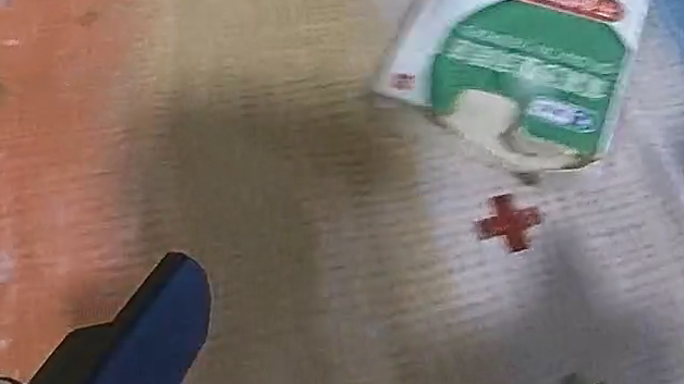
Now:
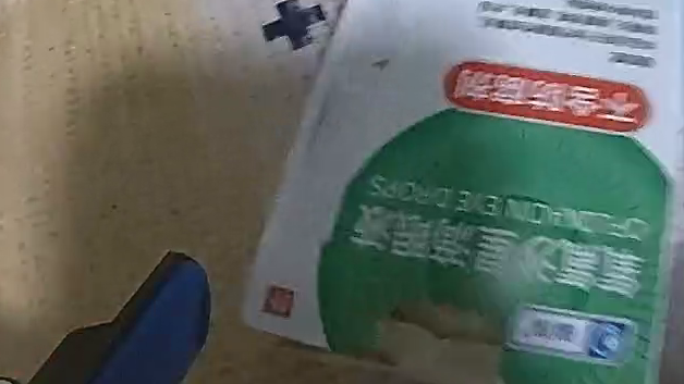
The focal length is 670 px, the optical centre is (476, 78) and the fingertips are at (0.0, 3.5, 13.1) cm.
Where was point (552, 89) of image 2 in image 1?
out of view
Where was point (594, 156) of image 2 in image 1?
[588, 31]
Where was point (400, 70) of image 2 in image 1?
out of view
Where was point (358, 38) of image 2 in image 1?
out of view
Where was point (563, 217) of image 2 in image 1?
[567, 57]
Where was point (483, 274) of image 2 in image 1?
[520, 78]
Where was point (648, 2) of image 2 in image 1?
out of view
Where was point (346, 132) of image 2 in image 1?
[450, 5]
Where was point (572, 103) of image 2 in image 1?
[581, 4]
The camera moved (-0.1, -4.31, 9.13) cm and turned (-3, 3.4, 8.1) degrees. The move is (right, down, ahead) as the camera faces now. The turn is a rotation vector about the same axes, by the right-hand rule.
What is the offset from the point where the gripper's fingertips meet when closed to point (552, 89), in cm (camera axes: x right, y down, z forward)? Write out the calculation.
In image 1: out of view, so can't triangulate
Depth by eye ≈ 12.4 cm
Right of the camera = (x - centre x) · depth / focal length = (552 - 476) · 12.4 / 670 = 1.4 cm
Down from the camera = (y - centre y) · depth / focal length = (89 - 78) · 12.4 / 670 = 0.2 cm
Offset = (right, down, depth) - fingertips = (1.4, 0.2, 12.4) - (0.0, 3.5, 13.1) = (1.4, -3.3, -0.7) cm
Would closing now pinch that exact spot? no
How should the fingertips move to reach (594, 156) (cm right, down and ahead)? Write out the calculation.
In image 1: (588, 31)
Lens distortion: small
Without the rotation = (588, 31) rotated by (3, -3.4, -8.1) degrees = (538, -16)
Shift in y = -16 - 156 = -172 px
Pixels from centre = -16 - 78 = -94 px
Depth = (focal length · move down - pixels from centre · move ahead) / shift = (670 · (-4.31) - (-94) · 9.13) / (-172) = (-2887.7 - (-858.22)) / (-172) = -2029.48 / (-172) = 11.8 cm
Right of the camera = (x - centre x) · depth / focal length = (594 - 476) · 11.8 / 670 = 2.1 cm
Down from the camera = (y - centre y) · depth / focal length = (156 - 78) · 11.8 / 670 = 1.4 cm
Offset = (right, down, depth) - fingertips = (2.1, 1.4, 11.8) - (0.0, 3.5, 13.1) = (2.1, -2.1, -1.3) cm
Would closing now pinch that exact spot? no
